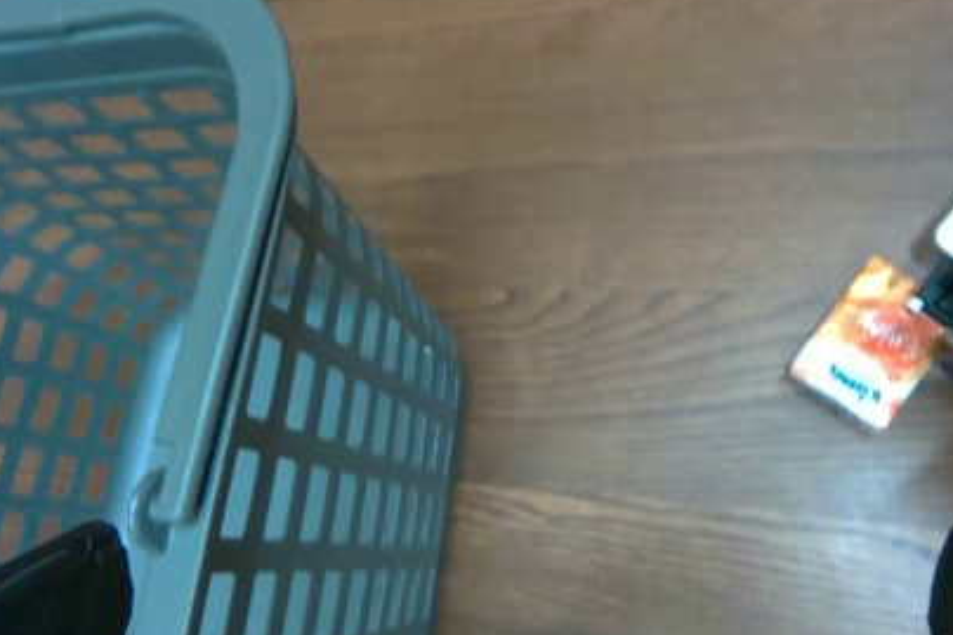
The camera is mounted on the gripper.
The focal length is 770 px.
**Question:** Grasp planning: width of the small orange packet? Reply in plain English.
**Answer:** My estimate is 54 millimeters.

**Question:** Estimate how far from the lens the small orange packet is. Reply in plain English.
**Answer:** Roughly 385 millimeters from the viewpoint.

